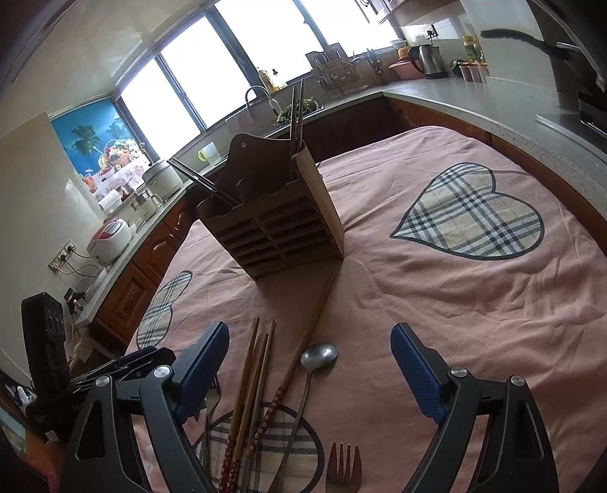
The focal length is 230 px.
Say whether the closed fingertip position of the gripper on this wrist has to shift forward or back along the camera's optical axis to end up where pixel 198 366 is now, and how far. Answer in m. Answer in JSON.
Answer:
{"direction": "back", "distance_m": 0.048}

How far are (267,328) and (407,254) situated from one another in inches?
6.98

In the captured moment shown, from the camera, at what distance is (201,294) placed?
14.68 inches

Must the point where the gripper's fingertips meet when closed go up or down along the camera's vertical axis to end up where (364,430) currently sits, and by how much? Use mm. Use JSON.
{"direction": "down", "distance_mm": 90}

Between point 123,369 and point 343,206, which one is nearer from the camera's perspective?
point 123,369

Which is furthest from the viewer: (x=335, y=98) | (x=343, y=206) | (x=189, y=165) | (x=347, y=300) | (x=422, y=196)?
(x=189, y=165)

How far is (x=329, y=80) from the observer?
1.218 meters

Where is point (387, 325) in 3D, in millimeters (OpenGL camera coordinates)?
(70, -58, -194)

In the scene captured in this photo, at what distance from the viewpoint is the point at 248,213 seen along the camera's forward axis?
0.838 ft

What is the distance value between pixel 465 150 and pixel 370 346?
379 millimetres

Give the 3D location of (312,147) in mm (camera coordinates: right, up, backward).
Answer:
(23, 647, -1237)

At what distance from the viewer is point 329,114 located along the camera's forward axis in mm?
1090

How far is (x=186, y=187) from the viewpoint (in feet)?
4.696

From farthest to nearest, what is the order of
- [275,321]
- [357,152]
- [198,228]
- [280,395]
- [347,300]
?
[198,228] → [357,152] → [275,321] → [347,300] → [280,395]

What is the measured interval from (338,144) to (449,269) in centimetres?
121.2

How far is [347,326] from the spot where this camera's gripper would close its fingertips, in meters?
0.096

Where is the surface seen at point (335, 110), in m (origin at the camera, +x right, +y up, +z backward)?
(0.144, 0.808, -1.071)

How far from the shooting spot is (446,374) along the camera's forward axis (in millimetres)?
69

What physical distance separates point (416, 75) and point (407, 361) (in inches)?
63.10

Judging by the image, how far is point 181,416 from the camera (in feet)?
0.188

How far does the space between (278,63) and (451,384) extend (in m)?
2.130

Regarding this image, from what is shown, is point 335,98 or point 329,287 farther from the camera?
point 335,98

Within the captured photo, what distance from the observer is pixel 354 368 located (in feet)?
0.588

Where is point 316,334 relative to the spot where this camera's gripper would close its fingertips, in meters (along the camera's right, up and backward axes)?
(0.007, -0.037, -0.094)

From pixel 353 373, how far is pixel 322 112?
127.6cm

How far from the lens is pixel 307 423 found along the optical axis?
0.159m

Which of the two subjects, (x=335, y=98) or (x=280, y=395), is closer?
(x=280, y=395)
